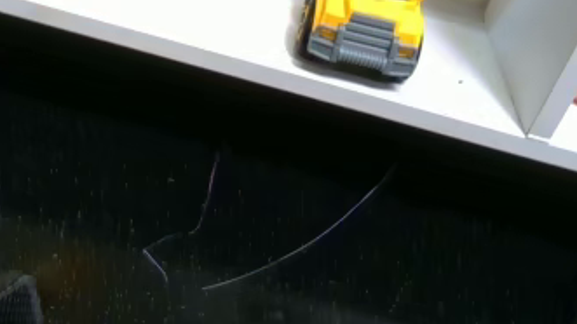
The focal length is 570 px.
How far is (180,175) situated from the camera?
357mm

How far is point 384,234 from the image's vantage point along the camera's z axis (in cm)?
35.6

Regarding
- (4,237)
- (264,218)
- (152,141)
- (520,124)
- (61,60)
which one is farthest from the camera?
(61,60)

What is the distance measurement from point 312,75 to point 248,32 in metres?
0.051

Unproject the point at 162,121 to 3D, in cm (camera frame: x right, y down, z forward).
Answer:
(-8.9, -2.9, 39.7)

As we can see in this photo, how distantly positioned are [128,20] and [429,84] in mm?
172

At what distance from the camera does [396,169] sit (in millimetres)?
414

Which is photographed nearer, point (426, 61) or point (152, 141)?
point (426, 61)

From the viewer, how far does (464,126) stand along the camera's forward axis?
0.988ft

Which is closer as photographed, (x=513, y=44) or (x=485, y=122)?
(x=485, y=122)

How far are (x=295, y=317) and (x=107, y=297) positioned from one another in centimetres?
9.3

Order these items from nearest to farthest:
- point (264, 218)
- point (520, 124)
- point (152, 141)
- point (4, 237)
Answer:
point (4, 237) < point (520, 124) < point (264, 218) < point (152, 141)

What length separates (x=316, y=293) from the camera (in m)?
0.305

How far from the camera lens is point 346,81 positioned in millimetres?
303

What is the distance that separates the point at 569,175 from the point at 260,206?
195 millimetres

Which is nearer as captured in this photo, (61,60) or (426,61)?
(426,61)

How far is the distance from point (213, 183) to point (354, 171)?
0.104 meters

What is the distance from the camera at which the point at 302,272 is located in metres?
0.315

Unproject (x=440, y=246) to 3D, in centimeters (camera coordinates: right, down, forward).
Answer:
(9.5, 5.3, 35.9)

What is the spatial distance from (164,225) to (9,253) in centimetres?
8.0

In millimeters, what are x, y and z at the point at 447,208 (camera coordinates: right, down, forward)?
(108, 31, 391)

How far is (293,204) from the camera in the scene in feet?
1.175

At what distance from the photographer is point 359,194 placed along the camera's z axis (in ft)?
1.257
